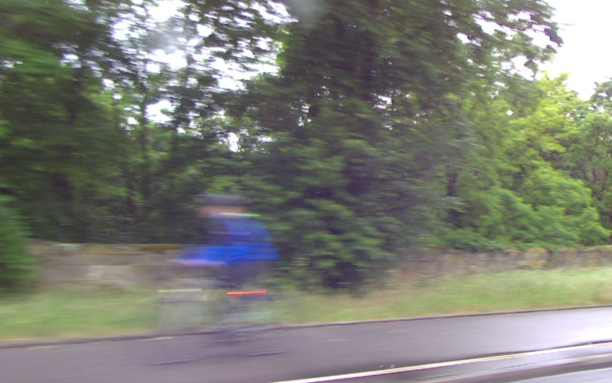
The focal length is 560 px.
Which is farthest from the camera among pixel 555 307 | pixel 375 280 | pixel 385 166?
pixel 375 280

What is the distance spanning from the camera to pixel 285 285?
6674 mm

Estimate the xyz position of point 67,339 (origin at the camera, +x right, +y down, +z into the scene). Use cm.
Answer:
(-285, 170, 674)

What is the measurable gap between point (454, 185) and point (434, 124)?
391 inches

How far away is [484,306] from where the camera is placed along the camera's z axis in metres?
10.1

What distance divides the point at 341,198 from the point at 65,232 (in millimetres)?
6737

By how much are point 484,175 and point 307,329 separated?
19395mm

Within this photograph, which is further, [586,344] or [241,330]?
[586,344]

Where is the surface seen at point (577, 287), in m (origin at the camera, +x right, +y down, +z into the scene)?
(6.07, 2.04, 12.01)

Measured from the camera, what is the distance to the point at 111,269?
1199cm

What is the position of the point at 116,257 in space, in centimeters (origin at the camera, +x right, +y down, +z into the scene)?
(-400, 137, 1205)

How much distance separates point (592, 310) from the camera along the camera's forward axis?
10.3 m

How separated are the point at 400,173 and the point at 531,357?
22.3ft

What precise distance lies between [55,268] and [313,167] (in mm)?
5566

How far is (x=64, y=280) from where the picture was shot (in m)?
11.5

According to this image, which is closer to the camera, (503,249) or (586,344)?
(586,344)

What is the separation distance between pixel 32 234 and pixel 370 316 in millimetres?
8293

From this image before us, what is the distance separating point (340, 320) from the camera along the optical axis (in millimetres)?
8467

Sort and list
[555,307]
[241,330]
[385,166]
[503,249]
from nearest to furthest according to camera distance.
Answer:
[241,330], [555,307], [385,166], [503,249]

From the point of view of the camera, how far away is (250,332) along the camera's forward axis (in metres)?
6.59

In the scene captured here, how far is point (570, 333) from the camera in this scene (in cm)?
808

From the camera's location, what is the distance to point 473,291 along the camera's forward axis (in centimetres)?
1063
